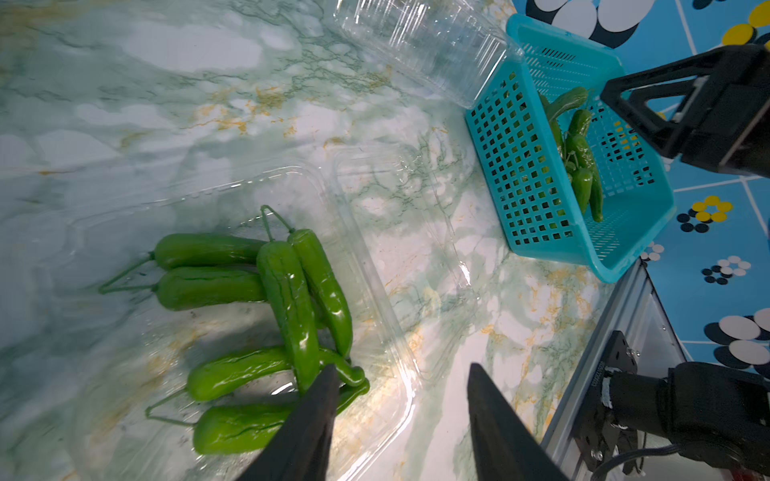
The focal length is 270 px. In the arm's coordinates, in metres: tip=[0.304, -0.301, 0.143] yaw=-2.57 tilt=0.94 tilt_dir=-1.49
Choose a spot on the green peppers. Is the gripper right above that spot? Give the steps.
Green peppers: pixel (287, 299)
Where the gripper would land: (317, 354)
Error right in the image ~ -0.023 m
Error up in the image ~ 0.030 m
Image right, in the arm's axes = (cos(yaw), sin(yaw)) = (cos(-2.57), sin(-2.57)) = (-0.841, -0.541)
Image up, in the arm's axes = (-sin(yaw), cos(yaw)) = (0.541, -0.841)
Move = error right * image right + error up * image up = -0.023 * (-0.841, -0.541) + 0.030 * (0.541, -0.841) = (0.036, -0.013) m
Target = tip + move = (0.304, -0.301) + (0.036, -0.013) = (0.340, -0.314) m
Length of the move = sqrt(0.036**2 + (-0.013)**2) = 0.038 m
Lined up (within 0.02 m)? 0.038 >= 0.02, so no
